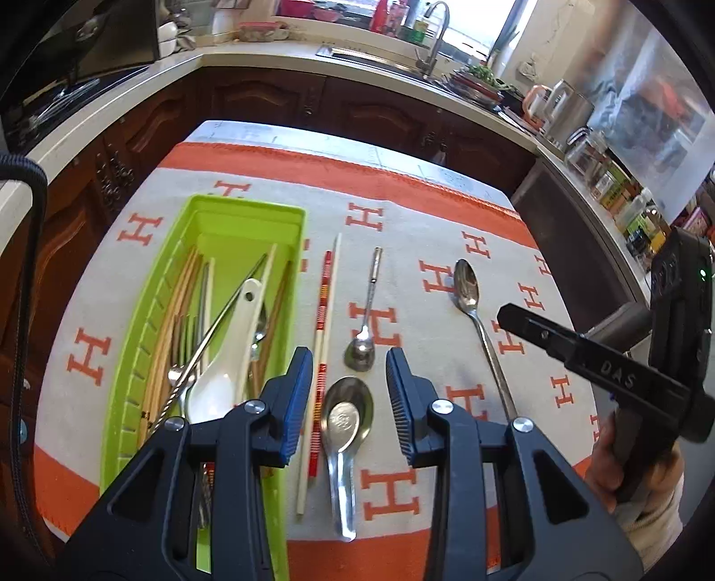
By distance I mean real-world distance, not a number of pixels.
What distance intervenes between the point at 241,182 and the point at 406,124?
1.938ft

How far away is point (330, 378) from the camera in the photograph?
212 millimetres

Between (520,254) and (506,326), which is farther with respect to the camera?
(520,254)

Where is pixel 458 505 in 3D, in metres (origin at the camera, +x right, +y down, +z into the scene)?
(0.023, 0.048, 0.041)

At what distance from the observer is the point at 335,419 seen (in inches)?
7.40

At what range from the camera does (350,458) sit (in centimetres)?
17.2

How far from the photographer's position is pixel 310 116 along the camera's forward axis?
0.659m

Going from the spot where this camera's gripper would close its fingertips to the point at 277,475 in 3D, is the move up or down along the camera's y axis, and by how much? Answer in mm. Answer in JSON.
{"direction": "down", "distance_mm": 83}

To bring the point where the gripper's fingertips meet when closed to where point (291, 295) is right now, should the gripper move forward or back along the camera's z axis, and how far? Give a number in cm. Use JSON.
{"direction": "forward", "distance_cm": 7.3}

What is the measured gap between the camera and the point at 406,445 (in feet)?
0.227

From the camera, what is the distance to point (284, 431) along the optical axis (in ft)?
0.232

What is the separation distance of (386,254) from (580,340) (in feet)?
0.754

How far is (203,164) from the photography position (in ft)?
1.068

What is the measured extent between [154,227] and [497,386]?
0.412m

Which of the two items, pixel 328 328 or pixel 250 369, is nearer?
pixel 250 369

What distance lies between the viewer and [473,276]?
30.6 centimetres

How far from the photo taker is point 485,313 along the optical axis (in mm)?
301

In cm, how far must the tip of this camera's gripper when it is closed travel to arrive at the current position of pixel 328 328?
10.7

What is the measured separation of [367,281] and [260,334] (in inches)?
4.83

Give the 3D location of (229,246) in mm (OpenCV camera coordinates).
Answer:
(-122, -34, 255)

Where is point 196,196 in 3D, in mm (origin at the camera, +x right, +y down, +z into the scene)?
(-147, -81, 225)

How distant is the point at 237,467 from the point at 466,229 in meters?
0.418

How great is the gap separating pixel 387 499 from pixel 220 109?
2.918 feet

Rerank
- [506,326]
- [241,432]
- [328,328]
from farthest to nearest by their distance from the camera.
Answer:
[328,328], [506,326], [241,432]

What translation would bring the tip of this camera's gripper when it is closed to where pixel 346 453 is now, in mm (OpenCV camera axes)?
(-3, 92, 43)

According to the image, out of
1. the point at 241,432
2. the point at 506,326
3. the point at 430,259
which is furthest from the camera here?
the point at 430,259

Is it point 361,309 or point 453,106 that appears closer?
point 361,309
